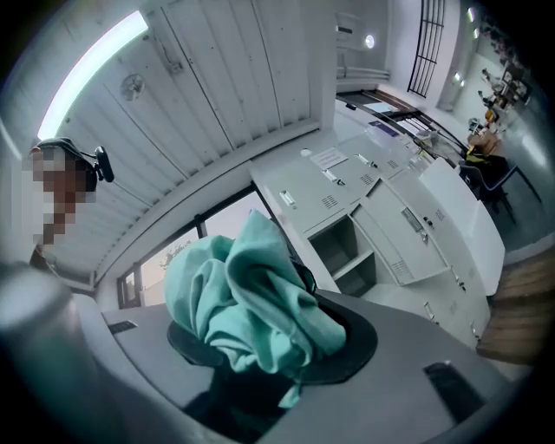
> If I'm looking through this camera, how far away is the umbrella near x=252, y=299?
[A] 1.6 centimeters
[B] 6.8 centimeters
[C] 3.3 centimeters
B
> Figure out the depth difference between the spot at pixel x=195, y=212 and the closer spot at pixel x=223, y=132
[A] 38.2 centimeters
[B] 54.6 centimeters
A
> The spot at pixel x=371, y=281 — depth?
[A] 32.3 centimeters
[B] 70.3 centimeters
B
> I want to know how far the spot at pixel x=257, y=104 is from the camera.
[A] 59.3 centimeters
[B] 122.2 centimeters
B
> Which is closer to the camera if you compare the spot at pixel x=169, y=147 and the spot at pixel x=293, y=117?
[A] the spot at pixel x=169, y=147
[B] the spot at pixel x=293, y=117
A
> What's the depth to the spot at pixel x=338, y=282?
[A] 170.0 centimeters
[B] 84.0 centimeters
[C] 344.3 centimeters
[D] 697.0 centimeters
B
